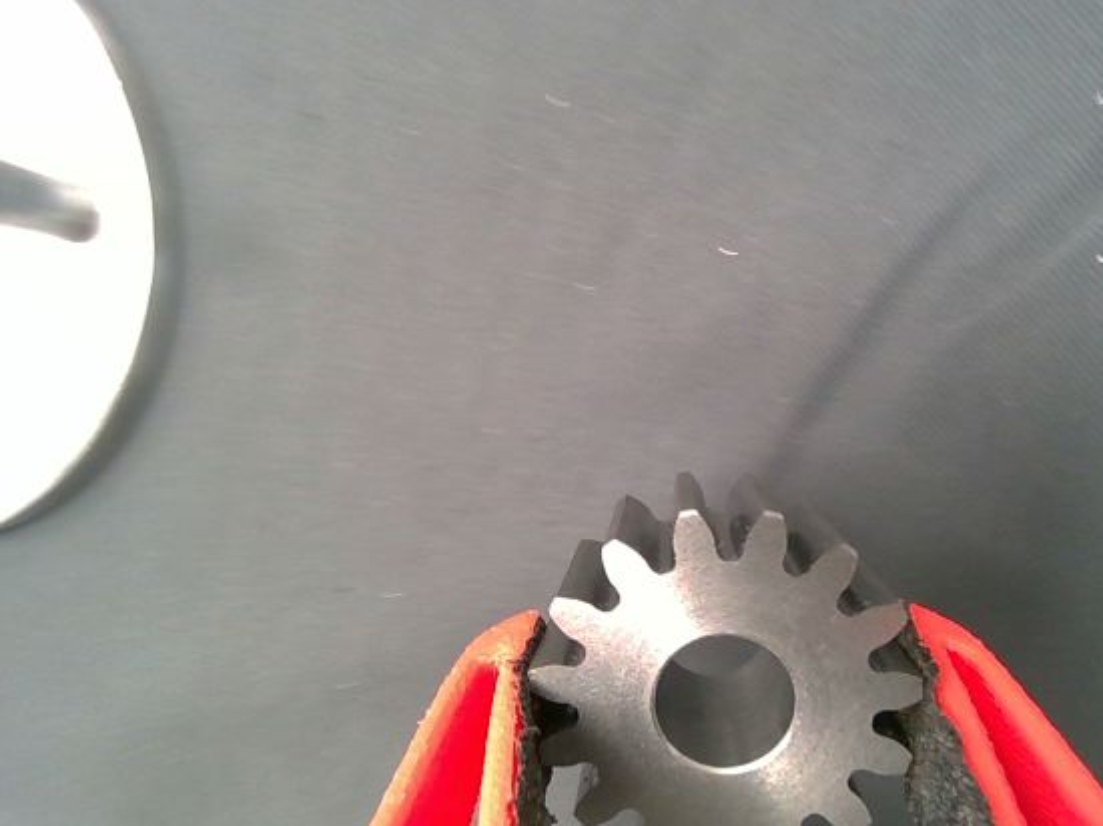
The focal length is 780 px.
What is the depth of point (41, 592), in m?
0.17
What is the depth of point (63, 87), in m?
0.15
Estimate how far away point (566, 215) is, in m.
0.14
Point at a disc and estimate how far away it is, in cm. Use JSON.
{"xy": [61, 263], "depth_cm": 15.6}
